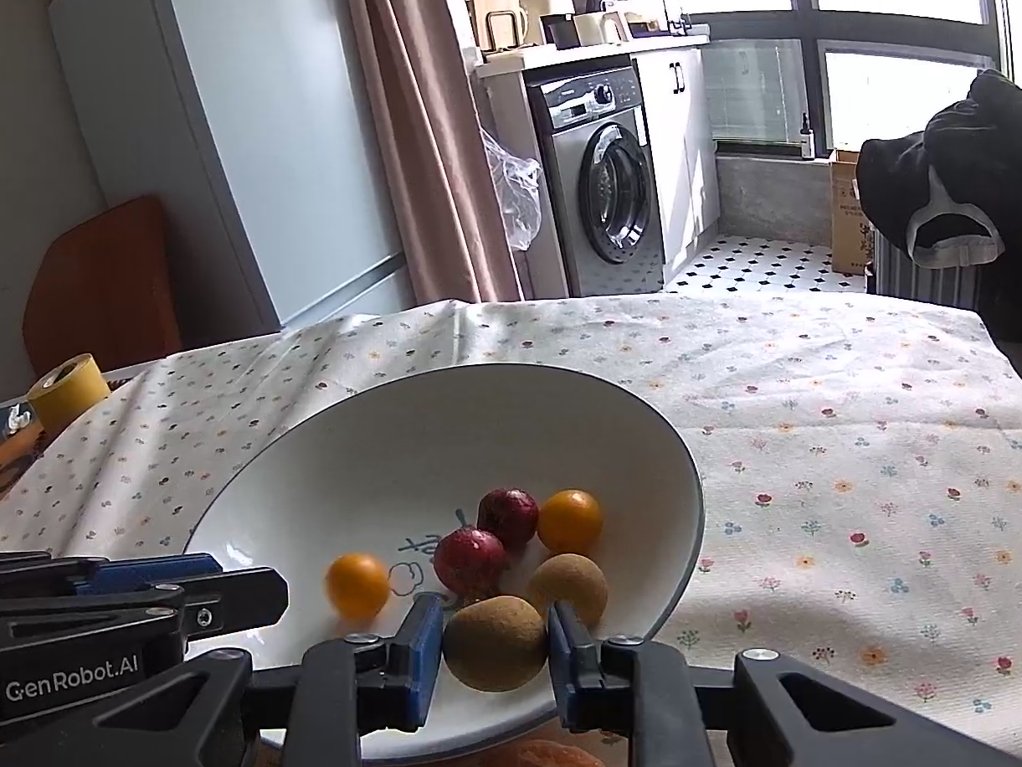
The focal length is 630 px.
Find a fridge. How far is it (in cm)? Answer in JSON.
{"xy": [204, 39], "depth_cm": 73.0}
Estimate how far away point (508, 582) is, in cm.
23.5
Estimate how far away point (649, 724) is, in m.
0.07
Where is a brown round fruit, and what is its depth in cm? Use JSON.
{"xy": [492, 640], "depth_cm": 12.7}
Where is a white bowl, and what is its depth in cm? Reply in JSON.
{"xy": [390, 466], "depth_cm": 29.6}
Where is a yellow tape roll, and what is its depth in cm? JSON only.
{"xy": [74, 388], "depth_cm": 47.1}
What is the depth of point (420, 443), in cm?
29.8
